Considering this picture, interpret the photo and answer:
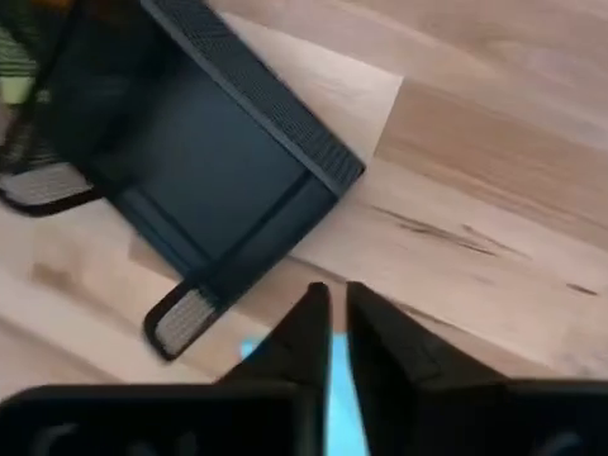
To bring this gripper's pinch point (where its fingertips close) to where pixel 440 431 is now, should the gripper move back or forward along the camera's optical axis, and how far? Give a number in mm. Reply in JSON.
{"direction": "back", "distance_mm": 57}

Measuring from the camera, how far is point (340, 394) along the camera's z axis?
0.688ft

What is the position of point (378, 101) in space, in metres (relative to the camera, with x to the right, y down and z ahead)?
(0.029, -0.049, 0.160)

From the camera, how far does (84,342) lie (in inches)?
10.06

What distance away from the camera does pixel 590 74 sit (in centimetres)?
13.8

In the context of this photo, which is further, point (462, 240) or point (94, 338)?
point (94, 338)

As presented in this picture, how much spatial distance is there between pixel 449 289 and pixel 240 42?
13.4cm

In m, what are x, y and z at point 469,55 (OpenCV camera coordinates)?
(0.059, -0.061, 0.146)

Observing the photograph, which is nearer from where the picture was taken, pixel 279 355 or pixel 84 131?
pixel 279 355

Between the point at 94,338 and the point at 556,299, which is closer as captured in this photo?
the point at 556,299

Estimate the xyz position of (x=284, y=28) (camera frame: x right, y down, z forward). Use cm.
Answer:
(-0.8, -7.8, 16.0)

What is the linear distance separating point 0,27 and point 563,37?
0.783ft

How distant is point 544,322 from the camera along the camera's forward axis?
170mm

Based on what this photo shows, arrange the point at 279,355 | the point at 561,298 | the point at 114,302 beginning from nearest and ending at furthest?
the point at 279,355 < the point at 561,298 < the point at 114,302

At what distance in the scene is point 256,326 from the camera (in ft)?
0.697

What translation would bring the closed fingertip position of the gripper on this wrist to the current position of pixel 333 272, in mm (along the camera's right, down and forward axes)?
(4, 2, 80)

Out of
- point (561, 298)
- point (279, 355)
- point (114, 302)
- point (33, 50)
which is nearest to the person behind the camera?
point (279, 355)

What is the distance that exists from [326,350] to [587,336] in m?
0.150

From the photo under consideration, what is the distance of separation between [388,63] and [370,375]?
11.8cm

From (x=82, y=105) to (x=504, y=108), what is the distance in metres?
0.181

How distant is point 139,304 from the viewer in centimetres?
23.1

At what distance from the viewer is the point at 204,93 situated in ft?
0.577

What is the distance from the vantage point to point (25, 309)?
0.261 metres

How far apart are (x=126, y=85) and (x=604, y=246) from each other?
0.208 m

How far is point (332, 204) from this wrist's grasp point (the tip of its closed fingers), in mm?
63

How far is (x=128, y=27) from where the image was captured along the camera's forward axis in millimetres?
172

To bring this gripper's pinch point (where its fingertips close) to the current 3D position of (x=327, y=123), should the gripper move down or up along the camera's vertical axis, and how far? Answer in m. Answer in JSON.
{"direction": "up", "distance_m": 0.061}
